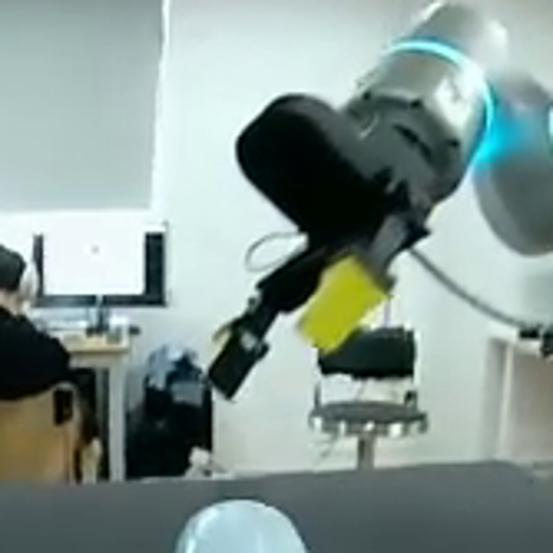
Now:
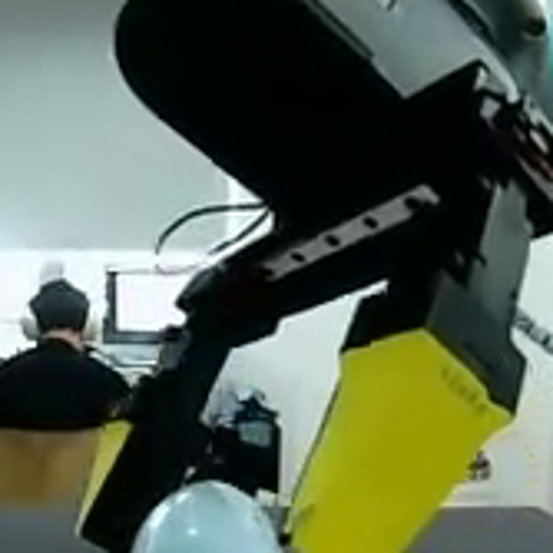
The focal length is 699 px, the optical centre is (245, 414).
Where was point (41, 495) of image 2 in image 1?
out of view
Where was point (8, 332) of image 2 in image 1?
out of view
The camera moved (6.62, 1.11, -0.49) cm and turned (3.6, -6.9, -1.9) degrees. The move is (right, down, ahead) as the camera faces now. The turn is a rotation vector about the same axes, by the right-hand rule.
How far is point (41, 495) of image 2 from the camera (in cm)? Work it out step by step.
In image 1: out of view, so can't triangulate
Depth by eye ~ 162.1 cm
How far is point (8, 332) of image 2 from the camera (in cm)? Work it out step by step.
In image 1: out of view, so can't triangulate
Depth by eye ~ 283.2 cm
